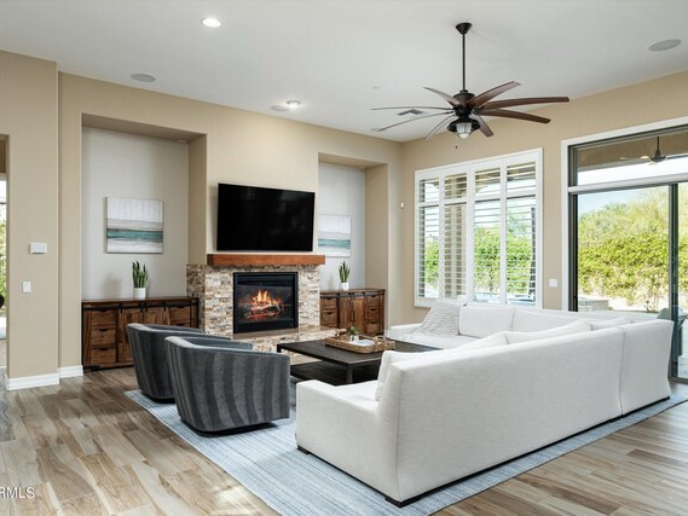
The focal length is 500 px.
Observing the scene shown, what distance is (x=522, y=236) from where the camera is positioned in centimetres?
733

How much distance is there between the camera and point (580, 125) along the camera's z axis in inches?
261

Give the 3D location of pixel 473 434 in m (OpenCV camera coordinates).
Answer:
(0.78, 1.06, 3.03)

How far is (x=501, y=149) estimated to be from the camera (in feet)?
24.8

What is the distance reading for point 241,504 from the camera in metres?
2.78

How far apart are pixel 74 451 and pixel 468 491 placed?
2698 millimetres

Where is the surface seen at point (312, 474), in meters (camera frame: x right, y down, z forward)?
(-0.20, 1.36, 3.14)

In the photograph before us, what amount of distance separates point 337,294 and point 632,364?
4.81 metres

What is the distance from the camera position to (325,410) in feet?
10.5

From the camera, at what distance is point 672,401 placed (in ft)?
16.1

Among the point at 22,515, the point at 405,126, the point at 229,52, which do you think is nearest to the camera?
the point at 22,515

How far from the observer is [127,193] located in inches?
269

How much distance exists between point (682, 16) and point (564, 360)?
129 inches

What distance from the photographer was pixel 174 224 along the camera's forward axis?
719 cm

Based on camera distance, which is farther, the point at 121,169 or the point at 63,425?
the point at 121,169

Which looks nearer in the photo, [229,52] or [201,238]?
[229,52]

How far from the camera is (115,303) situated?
610cm

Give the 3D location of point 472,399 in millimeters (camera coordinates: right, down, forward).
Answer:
(761, 840, 2987)

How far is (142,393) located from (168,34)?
3528 millimetres

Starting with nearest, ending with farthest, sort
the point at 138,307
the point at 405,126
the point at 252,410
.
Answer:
the point at 252,410, the point at 138,307, the point at 405,126

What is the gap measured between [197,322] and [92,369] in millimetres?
1415

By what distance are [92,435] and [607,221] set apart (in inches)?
245

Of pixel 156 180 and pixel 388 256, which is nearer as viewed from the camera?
pixel 156 180
